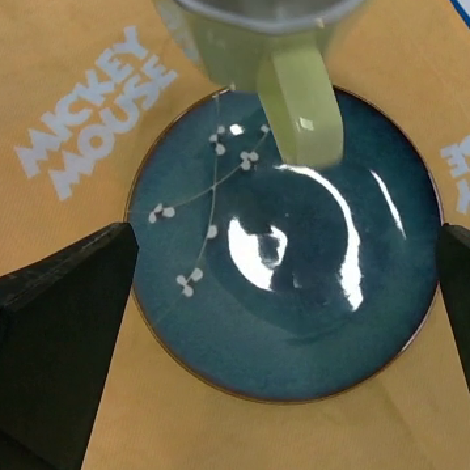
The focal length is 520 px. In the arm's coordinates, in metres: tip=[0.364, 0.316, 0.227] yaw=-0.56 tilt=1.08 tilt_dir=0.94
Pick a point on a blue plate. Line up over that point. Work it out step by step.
Blue plate: pixel (284, 278)
Where the gripper would land: (251, 258)
Offset right in the picture ≈ 0.023 m
Offset up in the picture ≈ -0.013 m
Picture right, in the arm's axes = (cos(yaw), sin(yaw)) = (cos(-0.56), sin(-0.56)) = (0.847, -0.531)
Picture up, in the arm's axes = (-sin(yaw), cos(yaw)) = (0.531, 0.847)
Move = offset right * picture right + offset up * picture up = 0.023 * (0.847, -0.531) + (-0.013) * (0.531, 0.847) = (0.013, -0.023) m
Target = tip + move = (0.364, 0.316) + (0.013, -0.023) = (0.377, 0.293) m
Length of the move = sqrt(0.013^2 + (-0.023)^2) = 0.026 m
Lined up before moving (within 0.02 m)? 0.026 >= 0.02, so no
